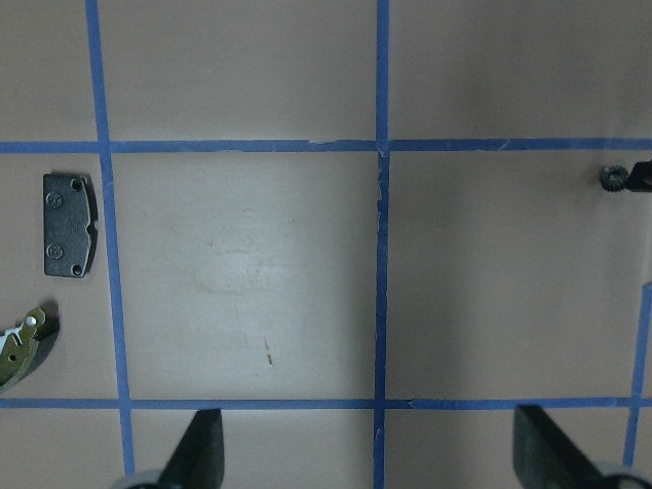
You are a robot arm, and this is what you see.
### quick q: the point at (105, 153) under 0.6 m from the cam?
yes

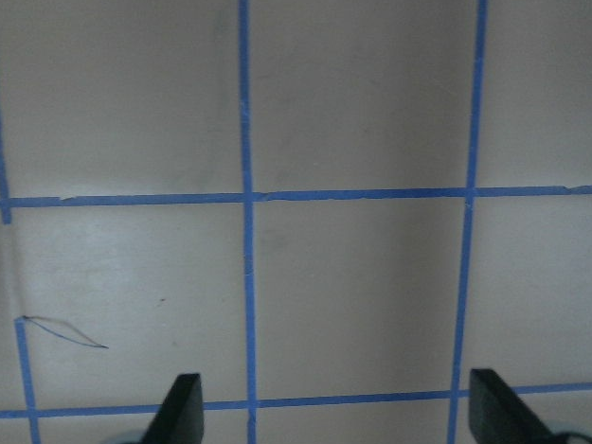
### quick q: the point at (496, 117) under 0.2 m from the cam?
no

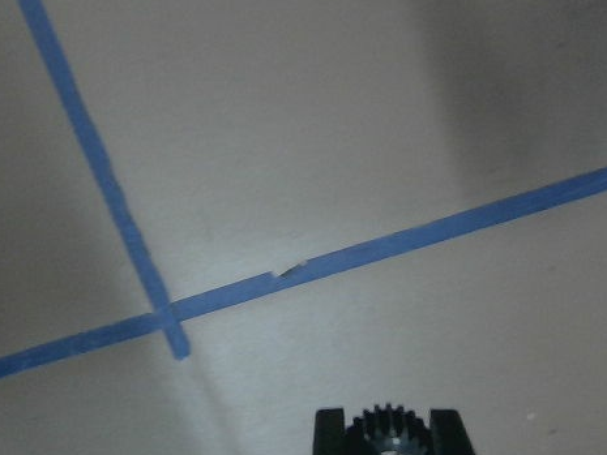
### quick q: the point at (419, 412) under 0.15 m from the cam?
no

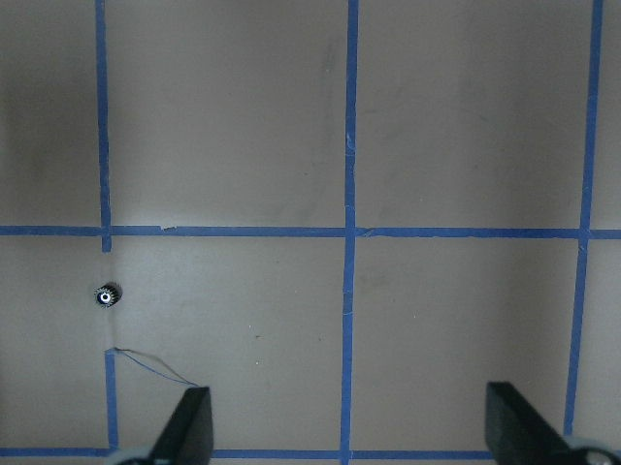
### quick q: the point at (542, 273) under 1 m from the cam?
yes

